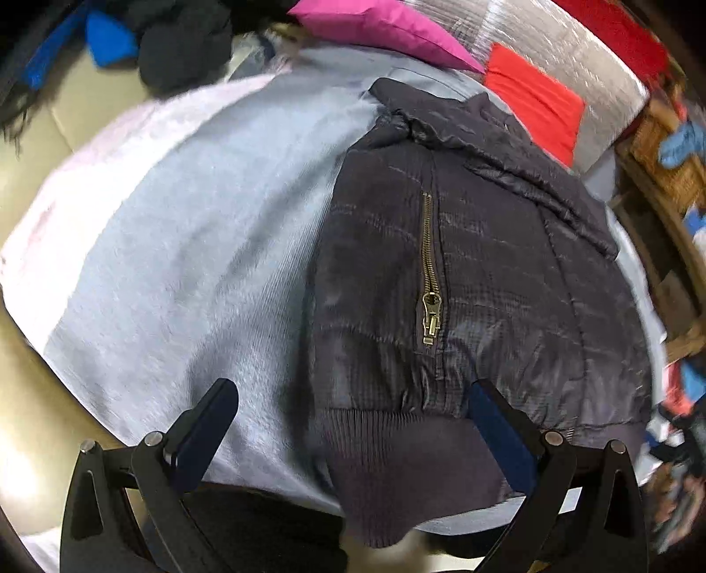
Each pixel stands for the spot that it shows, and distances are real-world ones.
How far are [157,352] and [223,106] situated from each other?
0.357 metres

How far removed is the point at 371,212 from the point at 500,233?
131 mm

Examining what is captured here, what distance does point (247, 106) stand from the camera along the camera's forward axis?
28.8 centimetres

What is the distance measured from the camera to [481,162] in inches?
10.39

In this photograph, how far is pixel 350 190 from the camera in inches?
7.63

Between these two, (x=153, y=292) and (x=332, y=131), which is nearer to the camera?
(x=153, y=292)

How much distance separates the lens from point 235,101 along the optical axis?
29.5 cm

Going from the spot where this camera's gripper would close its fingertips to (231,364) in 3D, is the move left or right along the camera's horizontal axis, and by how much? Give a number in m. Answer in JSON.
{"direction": "left", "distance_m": 0.066}

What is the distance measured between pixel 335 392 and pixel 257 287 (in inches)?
3.10

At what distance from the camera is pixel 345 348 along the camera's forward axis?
136 millimetres

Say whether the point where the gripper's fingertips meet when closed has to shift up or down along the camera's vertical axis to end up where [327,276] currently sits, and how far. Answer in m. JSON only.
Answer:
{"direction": "up", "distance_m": 0.050}

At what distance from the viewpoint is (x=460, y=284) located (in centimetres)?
17.7

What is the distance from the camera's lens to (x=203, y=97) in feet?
0.954

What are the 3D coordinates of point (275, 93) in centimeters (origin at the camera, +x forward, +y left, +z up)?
(31.8, 12.0, 32.7)

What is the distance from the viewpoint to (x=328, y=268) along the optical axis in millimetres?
158

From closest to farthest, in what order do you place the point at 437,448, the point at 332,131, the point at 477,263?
the point at 437,448
the point at 477,263
the point at 332,131

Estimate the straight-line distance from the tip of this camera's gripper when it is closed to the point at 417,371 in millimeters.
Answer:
37

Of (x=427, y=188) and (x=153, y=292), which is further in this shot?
(x=427, y=188)

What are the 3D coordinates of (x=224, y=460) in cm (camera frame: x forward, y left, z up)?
(12.2, 7.3, -9.0)

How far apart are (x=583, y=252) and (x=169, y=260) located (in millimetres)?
452

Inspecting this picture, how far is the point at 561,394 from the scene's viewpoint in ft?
0.518

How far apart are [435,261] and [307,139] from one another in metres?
0.199

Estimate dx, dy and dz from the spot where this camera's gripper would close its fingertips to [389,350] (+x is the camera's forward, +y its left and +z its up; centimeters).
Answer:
(1.1, -2.0, 0.9)

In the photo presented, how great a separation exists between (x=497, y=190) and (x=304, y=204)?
0.219 m

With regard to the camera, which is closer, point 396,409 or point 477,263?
point 396,409

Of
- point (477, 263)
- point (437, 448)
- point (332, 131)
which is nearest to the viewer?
point (437, 448)

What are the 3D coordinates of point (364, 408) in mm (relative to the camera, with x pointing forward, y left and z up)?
(125, -6, -52)
